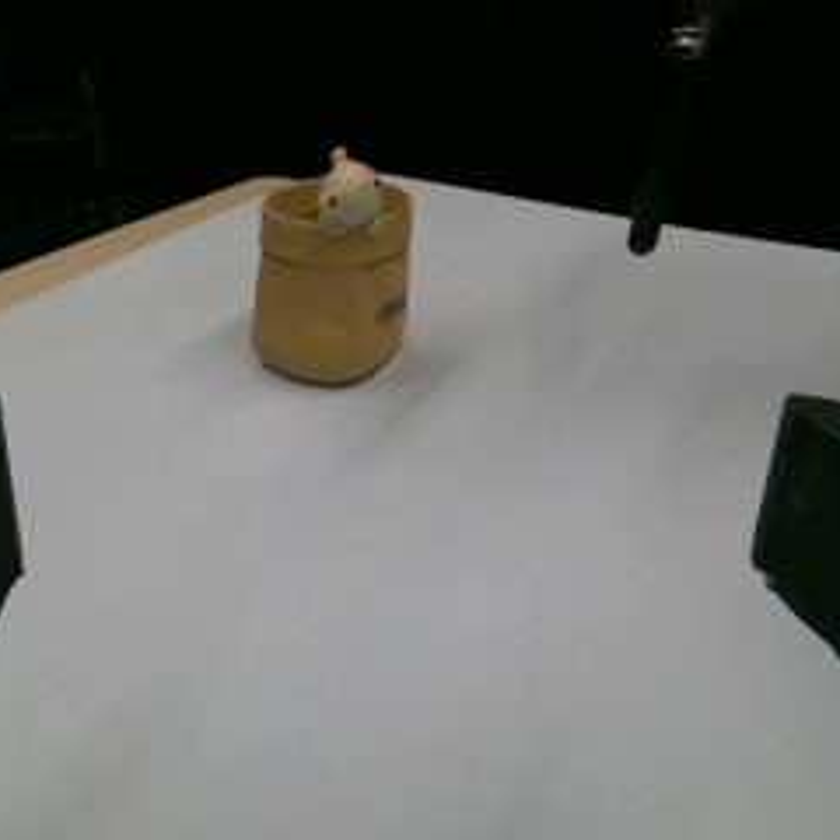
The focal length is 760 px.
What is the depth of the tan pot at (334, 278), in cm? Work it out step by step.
True size ≈ 6.7 cm
Edges: (260, 276), (403, 289)
Apparent size = √((403 − 260)² + (289 − 276)²) = 144 px
Distance = focal length × true size ÷ apparent size = 760 × 6.7 ÷ 144 = 35.4 cm
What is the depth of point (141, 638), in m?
0.238
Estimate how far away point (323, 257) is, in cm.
33.3
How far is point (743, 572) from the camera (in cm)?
26.2
